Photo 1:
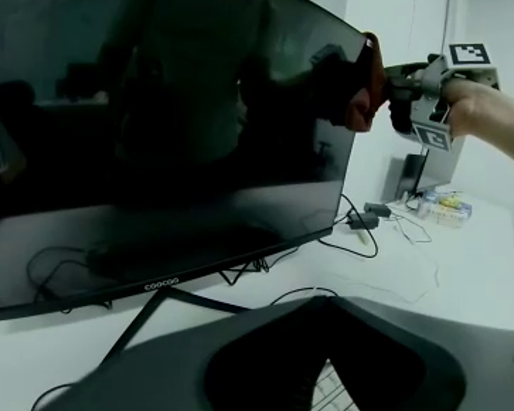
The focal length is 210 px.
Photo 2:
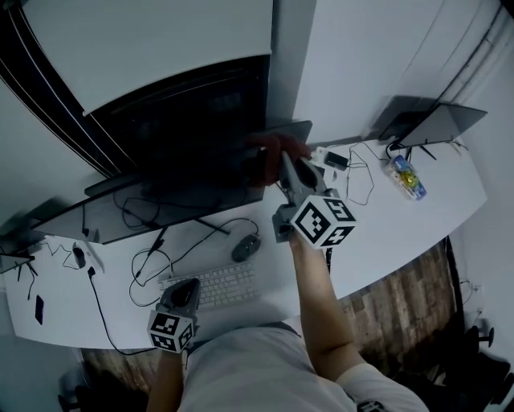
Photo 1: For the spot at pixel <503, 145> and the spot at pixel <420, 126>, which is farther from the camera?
the spot at pixel <420, 126>
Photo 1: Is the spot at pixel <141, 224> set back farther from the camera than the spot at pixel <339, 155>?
no
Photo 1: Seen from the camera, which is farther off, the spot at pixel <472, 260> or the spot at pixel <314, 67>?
the spot at pixel <472, 260>
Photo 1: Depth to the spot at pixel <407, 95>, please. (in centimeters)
about 24.0 centimetres
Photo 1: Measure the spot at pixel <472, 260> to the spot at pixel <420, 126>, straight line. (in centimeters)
about 59.9 centimetres
